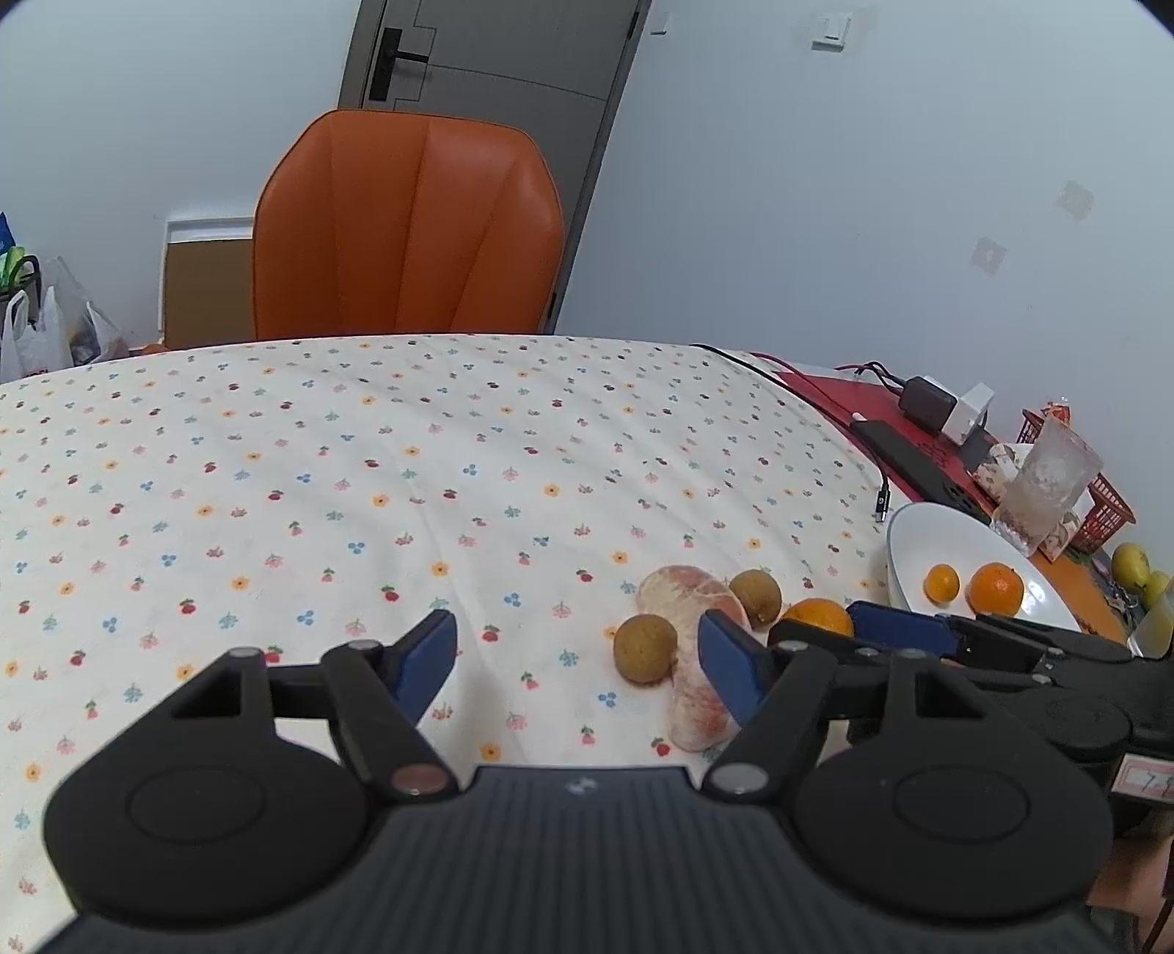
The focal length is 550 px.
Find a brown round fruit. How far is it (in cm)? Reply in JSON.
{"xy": [644, 650], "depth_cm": 20.3}
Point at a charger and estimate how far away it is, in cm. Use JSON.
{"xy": [932, 404], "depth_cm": 54.4}
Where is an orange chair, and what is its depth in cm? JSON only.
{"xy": [412, 221], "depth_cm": 76.9}
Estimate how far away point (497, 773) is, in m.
0.06
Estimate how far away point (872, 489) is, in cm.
39.8
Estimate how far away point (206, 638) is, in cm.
16.8
